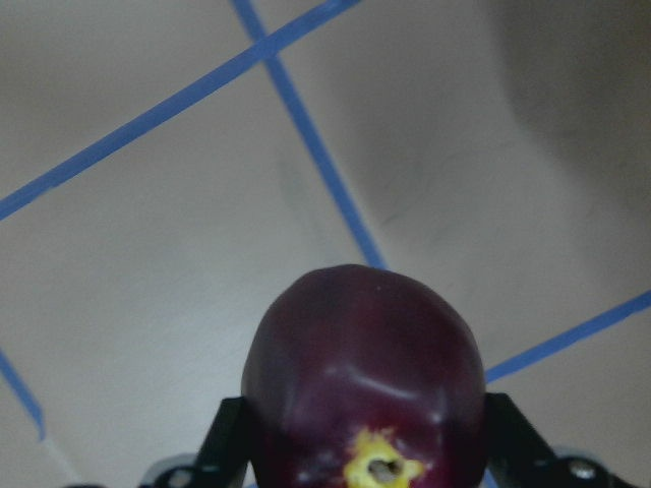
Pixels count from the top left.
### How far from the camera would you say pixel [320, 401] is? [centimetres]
About 12.9 cm.

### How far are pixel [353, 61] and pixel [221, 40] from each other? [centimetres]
That's roughly 7.5 cm.

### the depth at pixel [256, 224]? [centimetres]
I'd say 28.4 cm.

